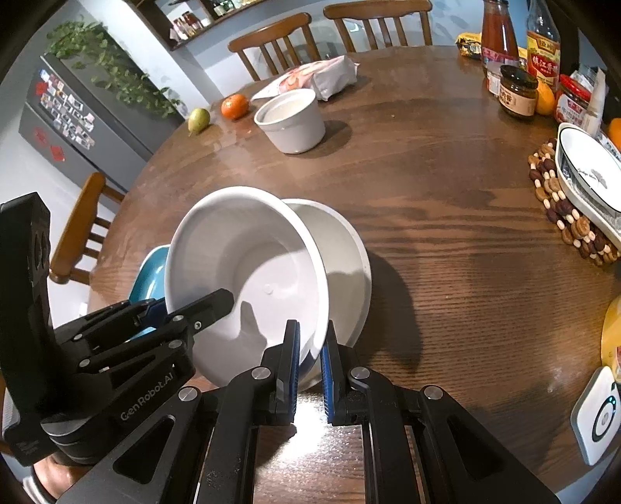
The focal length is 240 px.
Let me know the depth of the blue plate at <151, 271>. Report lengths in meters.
Approx. 0.282 meters
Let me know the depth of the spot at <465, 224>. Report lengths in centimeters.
Approx. 17.7 centimeters
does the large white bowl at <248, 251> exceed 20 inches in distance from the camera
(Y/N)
N
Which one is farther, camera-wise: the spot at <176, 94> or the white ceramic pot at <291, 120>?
The spot at <176, 94>
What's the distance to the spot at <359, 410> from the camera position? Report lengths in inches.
Approx. 2.6 inches
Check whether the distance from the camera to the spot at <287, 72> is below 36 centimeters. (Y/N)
N
